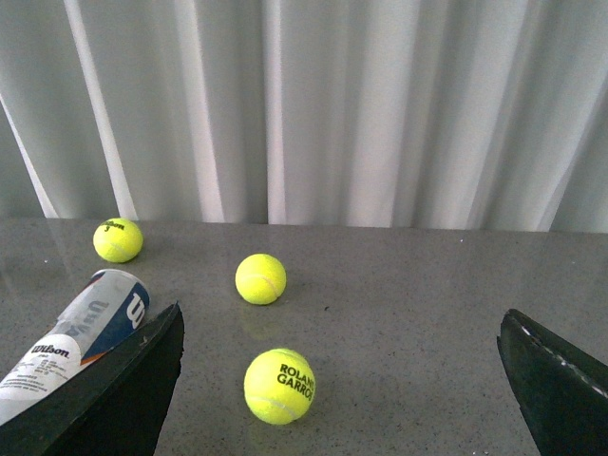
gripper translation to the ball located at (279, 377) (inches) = 1.2 to the left, 8.3 down, 6.0 forward
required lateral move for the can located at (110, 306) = left
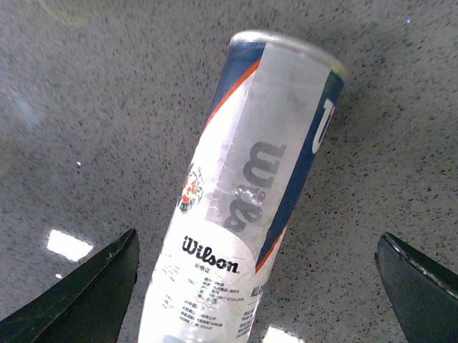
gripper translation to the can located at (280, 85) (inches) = 0.7 to the right, 1.5 up, 2.8 forward
